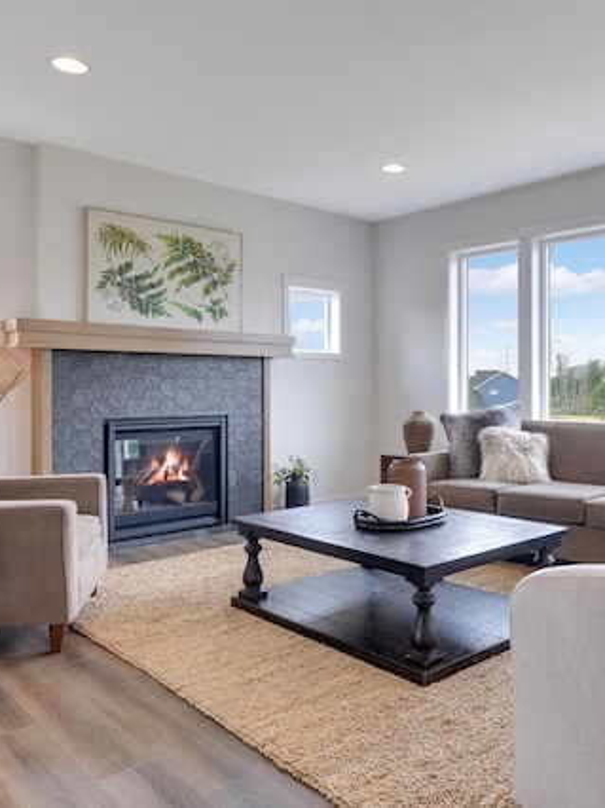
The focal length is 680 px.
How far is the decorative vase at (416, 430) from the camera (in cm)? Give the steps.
Edge pixels: (418, 410), (418, 454)
Real span ≈ 33.2 cm
Apparent span = 454 - 410 = 44 px
Depth = focal length × real span / apparent span = 680 × 33.2 / 44 = 513.1 cm
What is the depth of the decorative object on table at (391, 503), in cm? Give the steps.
Edge pixels: (366, 502), (409, 503)
Real span ≈ 19.3 cm
Apparent span = √((409 - 366)² + (503 - 502)²) = 43 px
Depth = focal length × real span / apparent span = 680 × 19.3 / 43 = 305.2 cm
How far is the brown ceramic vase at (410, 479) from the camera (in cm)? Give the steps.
Edge pixels: (410, 455), (409, 520)
Real span ≈ 30.0 cm
Apparent span = √((410 - 409)² + (520 - 455)²) = 65 px
Depth = focal length × real span / apparent span = 680 × 30.0 / 65 = 313.8 cm
